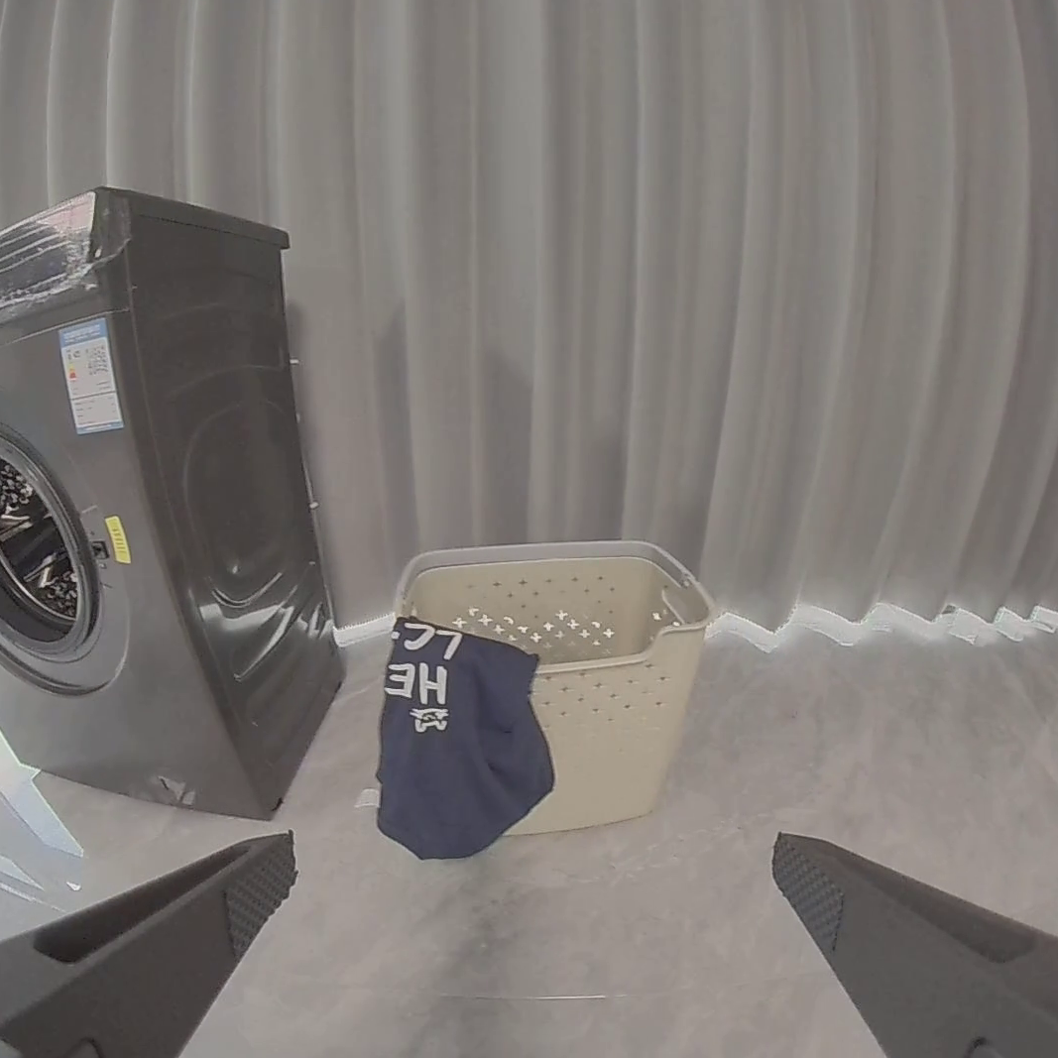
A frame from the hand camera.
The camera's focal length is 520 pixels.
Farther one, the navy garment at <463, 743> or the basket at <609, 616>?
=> the basket
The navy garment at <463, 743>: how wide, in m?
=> 0.184 m
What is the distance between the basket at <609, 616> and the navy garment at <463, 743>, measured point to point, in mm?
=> 378 mm
